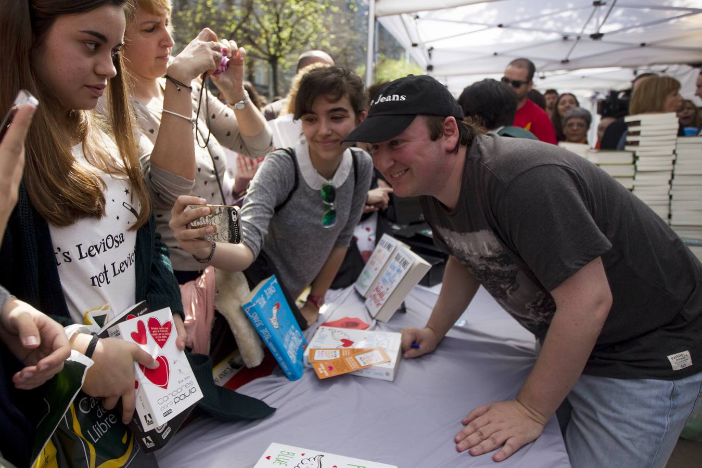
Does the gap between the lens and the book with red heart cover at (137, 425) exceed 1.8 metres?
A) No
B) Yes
A)
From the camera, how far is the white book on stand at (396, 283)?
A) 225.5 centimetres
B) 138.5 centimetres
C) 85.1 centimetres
B)
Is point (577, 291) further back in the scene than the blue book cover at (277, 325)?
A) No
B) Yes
A)
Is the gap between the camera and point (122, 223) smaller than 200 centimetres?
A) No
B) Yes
B)
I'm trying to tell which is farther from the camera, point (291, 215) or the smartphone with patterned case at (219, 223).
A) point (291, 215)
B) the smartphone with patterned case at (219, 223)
A)
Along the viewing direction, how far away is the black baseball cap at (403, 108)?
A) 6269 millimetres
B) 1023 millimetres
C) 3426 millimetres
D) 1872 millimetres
B)
